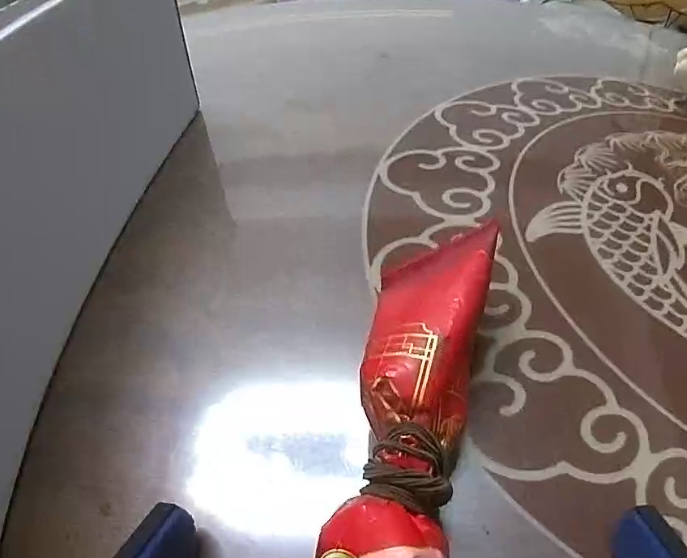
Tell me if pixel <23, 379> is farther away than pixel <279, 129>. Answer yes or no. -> no
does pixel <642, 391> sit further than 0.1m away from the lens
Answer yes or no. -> yes
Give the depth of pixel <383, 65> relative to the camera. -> about 0.328m
